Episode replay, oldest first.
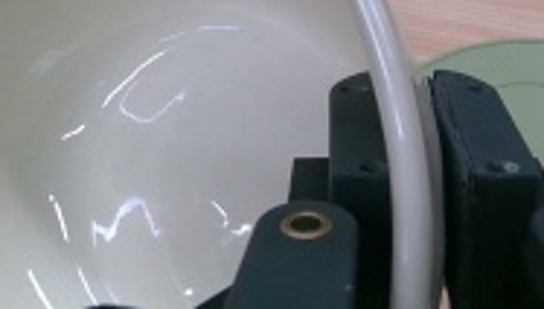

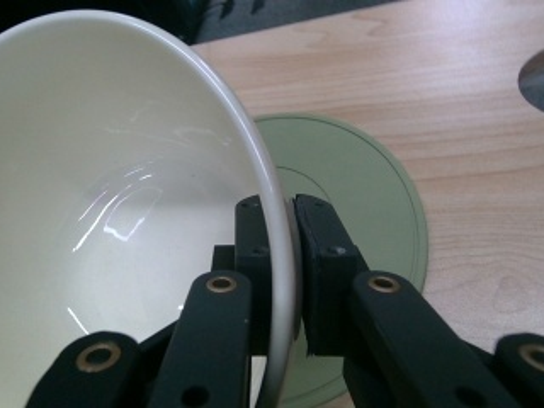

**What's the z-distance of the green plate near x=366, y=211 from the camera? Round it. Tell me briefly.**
That's 18 centimeters.

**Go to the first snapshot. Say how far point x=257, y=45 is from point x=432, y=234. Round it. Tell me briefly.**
My estimate is 9 centimeters.

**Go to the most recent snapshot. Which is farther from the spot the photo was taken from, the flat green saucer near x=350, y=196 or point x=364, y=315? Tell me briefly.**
The flat green saucer near x=350, y=196 is farther.

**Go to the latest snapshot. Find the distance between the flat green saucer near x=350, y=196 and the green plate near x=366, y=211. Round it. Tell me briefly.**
It comes to 1 centimeter.

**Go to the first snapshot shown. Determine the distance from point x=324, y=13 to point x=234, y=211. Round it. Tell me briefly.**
roughly 5 centimeters

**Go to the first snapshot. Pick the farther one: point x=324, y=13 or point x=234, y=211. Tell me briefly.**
point x=234, y=211

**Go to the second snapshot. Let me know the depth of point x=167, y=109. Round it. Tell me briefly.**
Its depth is about 14 centimeters.

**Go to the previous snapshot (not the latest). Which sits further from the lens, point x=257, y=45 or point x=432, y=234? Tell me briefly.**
Point x=257, y=45 is farther.

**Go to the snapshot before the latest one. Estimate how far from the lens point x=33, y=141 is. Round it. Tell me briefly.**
It's 18 centimeters away.

